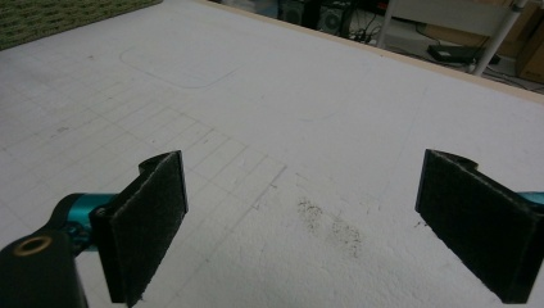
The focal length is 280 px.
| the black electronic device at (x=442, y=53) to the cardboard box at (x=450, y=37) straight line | 32.4 cm |
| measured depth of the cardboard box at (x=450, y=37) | 208.6 cm |
